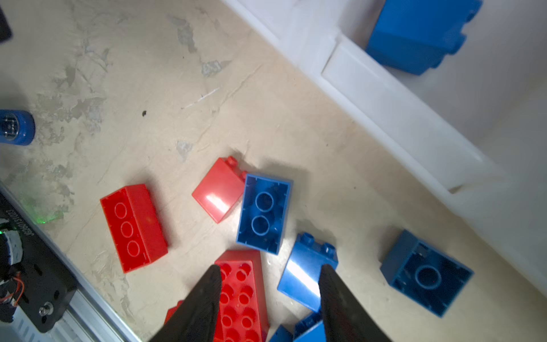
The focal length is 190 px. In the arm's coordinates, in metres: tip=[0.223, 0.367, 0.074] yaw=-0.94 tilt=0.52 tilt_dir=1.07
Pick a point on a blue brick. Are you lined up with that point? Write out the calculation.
Blue brick: at (266, 195)
Going straight down, the gripper lands at: (282, 245)
Error right in the image ≈ -0.013 m
Error up in the image ≈ 0.032 m
Image right, in the arm's axes = (cos(yaw), sin(yaw)) = (cos(-0.94), sin(-0.94)) = (0.590, -0.808)
Image up, in the arm's axes = (-sin(yaw), cos(yaw)) = (0.808, 0.590)
Move = error right · image right + error up · image up = -0.013 · (0.590, -0.808) + 0.032 · (0.808, 0.590) = (0.018, 0.029) m
Target = tip + move = (0.223, 0.367) + (0.018, 0.029) = (0.241, 0.396) m
Length of the move = √(0.018² + 0.029²) = 0.034 m
Lined up (within 0.02 m)? 0.034 ≥ 0.02, so no
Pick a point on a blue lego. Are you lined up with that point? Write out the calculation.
Blue lego: at (426, 274)
Going straight down, the gripper lands at: (282, 245)
Error right in the image ≈ 0.088 m
Error up in the image ≈ -0.011 m
Image right, in the arm's axes = (cos(yaw), sin(yaw)) = (cos(-0.94), sin(-0.94)) = (0.590, -0.808)
Image up, in the arm's axes = (-sin(yaw), cos(yaw)) = (0.808, 0.590)
Move = error right · image right + error up · image up = 0.088 · (0.590, -0.808) + (-0.011) · (0.808, 0.590) = (0.043, -0.078) m
Target = tip + move = (0.223, 0.367) + (0.043, -0.078) = (0.266, 0.289) m
Length of the move = √(0.043² + (-0.078)²) = 0.089 m
Lined up (within 0.02 m)? 0.089 ≥ 0.02, so no
